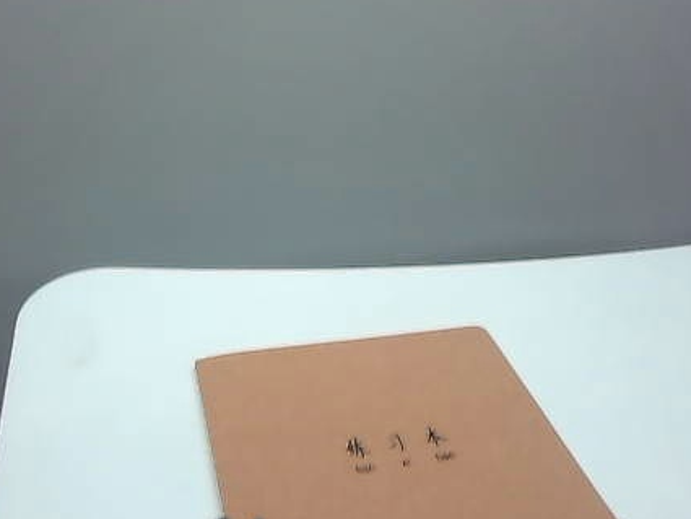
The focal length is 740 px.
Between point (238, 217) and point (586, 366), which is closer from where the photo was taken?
point (586, 366)

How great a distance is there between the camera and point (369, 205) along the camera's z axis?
2.946ft

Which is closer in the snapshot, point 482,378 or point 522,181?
point 482,378

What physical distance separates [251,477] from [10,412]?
0.429ft

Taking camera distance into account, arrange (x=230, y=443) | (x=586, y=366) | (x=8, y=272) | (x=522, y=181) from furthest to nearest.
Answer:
1. (x=522, y=181)
2. (x=8, y=272)
3. (x=586, y=366)
4. (x=230, y=443)

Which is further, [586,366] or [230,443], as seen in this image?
[586,366]

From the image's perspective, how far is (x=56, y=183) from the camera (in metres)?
0.781

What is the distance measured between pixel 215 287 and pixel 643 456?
267mm

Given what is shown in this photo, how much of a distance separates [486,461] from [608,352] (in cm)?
13.3

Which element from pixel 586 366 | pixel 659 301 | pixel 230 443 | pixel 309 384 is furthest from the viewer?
pixel 659 301

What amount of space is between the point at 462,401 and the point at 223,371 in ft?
0.439

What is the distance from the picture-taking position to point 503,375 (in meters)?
0.434

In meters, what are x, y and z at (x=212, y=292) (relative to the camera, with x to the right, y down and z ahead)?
(-0.086, 0.021, 0.473)

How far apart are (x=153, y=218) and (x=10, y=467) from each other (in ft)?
1.690

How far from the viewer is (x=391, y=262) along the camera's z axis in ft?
3.151

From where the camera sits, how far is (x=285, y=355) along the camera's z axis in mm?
428

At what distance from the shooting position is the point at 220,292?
1.548ft

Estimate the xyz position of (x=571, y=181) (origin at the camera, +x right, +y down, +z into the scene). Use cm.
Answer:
(28.4, -9.9, 94.8)

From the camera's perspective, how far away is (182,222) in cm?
85.0

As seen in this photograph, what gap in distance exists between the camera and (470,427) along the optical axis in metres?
0.397

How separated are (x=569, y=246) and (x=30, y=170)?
68.7cm

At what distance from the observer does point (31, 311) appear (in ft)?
1.437

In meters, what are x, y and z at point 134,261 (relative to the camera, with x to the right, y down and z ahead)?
(-0.251, 0.002, 0.866)
